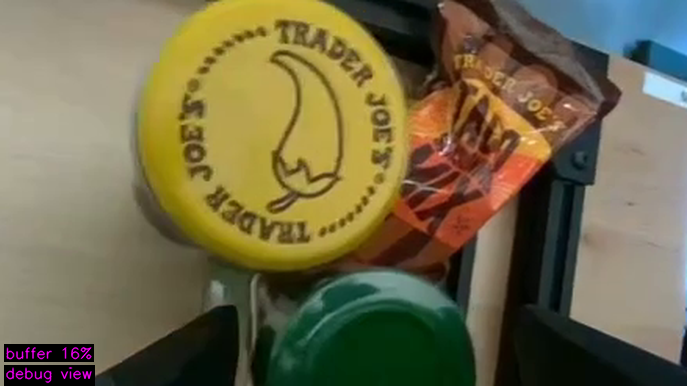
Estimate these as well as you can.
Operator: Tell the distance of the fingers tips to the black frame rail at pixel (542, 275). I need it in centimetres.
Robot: 14.0 cm
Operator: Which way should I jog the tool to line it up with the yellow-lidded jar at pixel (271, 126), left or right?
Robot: Left
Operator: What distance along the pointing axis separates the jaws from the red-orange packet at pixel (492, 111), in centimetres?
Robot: 9.6 cm
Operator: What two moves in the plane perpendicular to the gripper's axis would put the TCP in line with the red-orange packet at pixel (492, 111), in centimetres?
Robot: 4.8 cm right; 3.4 cm up
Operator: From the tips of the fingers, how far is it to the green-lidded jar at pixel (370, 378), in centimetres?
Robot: 1.4 cm
